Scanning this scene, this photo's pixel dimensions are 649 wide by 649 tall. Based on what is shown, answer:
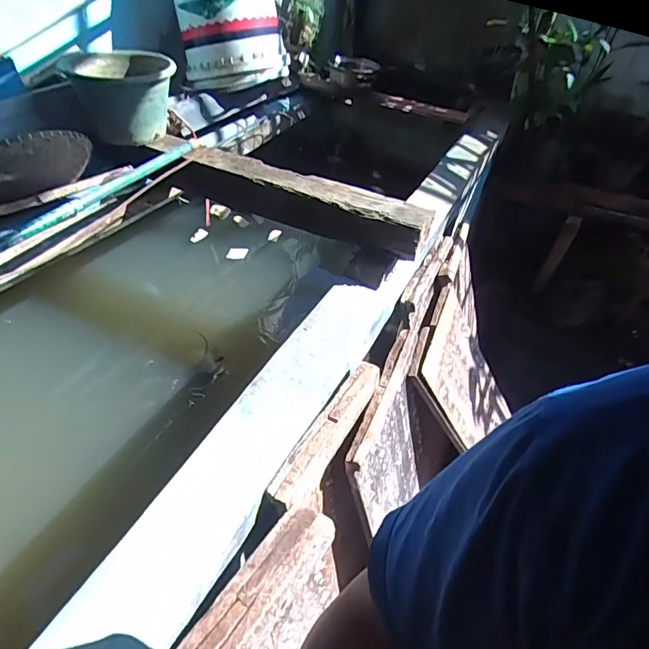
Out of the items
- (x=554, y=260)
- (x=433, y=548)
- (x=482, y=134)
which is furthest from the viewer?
(x=554, y=260)

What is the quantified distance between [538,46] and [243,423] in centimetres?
149.7

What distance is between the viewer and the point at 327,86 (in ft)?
4.931

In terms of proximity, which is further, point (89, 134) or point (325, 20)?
point (325, 20)

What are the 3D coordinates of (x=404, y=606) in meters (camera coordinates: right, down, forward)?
(0.051, 0.180, 0.292)

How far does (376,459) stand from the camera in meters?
0.829

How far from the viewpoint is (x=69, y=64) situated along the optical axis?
1.022 metres

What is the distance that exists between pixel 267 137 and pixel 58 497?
1418 mm

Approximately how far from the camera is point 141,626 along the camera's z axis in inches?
20.82

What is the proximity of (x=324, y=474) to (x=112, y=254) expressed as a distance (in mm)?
1103

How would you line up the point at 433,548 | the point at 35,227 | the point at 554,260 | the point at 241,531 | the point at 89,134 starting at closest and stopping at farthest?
1. the point at 433,548
2. the point at 241,531
3. the point at 35,227
4. the point at 89,134
5. the point at 554,260

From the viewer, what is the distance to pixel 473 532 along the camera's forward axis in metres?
0.233

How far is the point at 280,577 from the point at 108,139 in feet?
3.328

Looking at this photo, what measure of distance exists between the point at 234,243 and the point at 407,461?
2.966 ft

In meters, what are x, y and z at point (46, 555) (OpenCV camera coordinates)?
(-0.511, 0.424, 0.840)

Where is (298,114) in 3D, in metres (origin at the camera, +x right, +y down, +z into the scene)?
(-0.089, -0.712, 1.553)

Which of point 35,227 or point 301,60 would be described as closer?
point 35,227

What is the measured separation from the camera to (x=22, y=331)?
129.6cm

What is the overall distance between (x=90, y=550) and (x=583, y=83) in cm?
198.4

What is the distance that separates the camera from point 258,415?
712 millimetres

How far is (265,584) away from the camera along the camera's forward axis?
1.840 ft

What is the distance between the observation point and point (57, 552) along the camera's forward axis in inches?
33.44

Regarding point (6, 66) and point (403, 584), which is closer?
point (403, 584)
